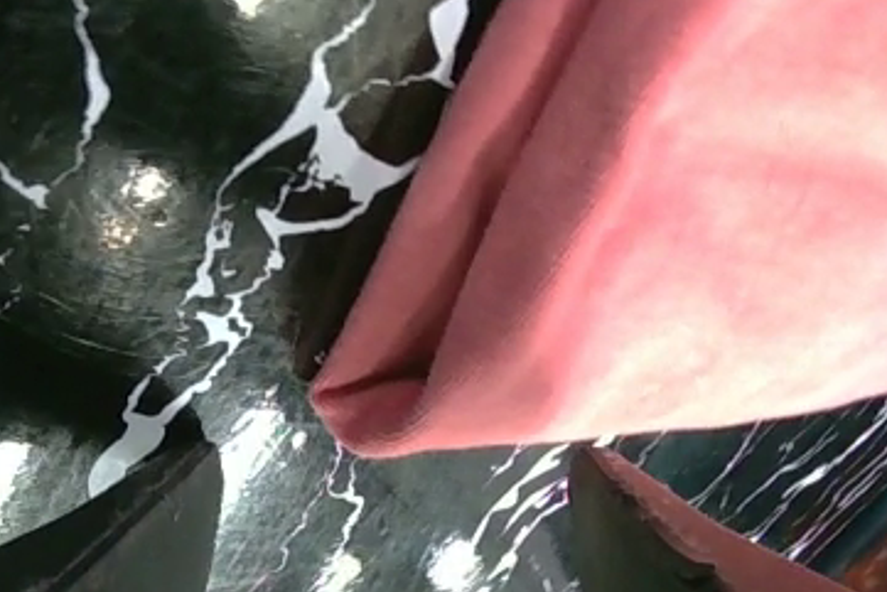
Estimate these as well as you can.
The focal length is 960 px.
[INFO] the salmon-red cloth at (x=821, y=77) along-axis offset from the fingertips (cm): 4.3
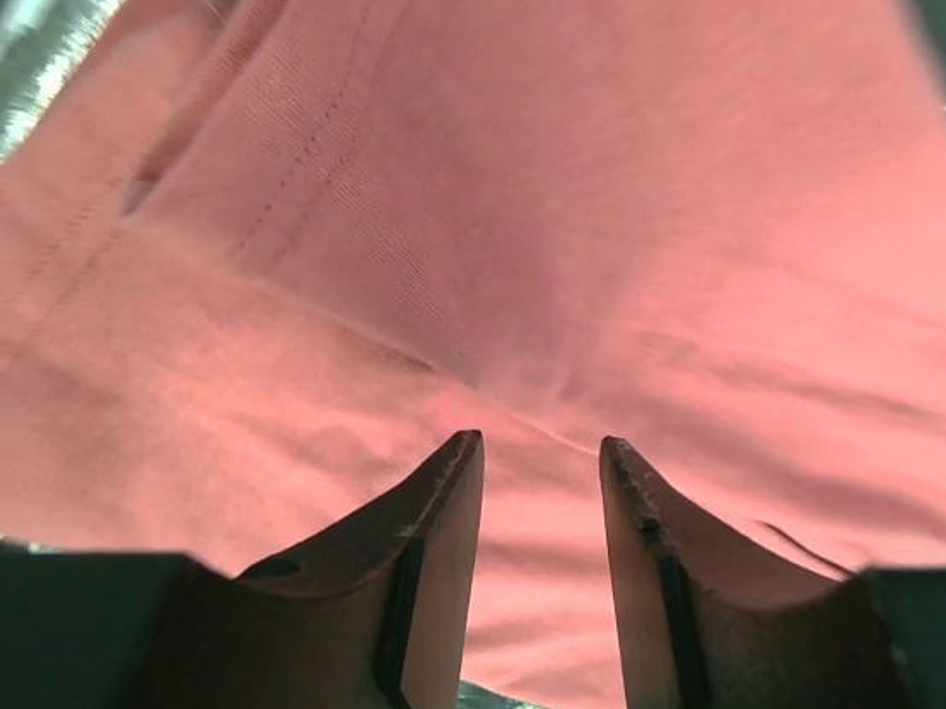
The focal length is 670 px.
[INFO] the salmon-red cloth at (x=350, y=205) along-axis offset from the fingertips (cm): 3.2
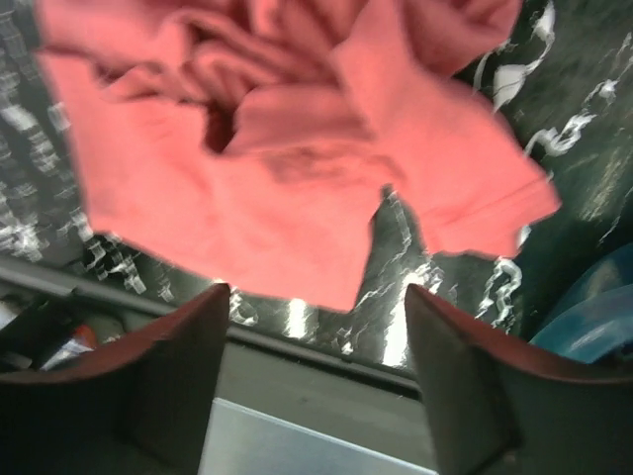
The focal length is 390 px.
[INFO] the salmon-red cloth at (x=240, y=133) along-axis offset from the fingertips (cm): 9.2
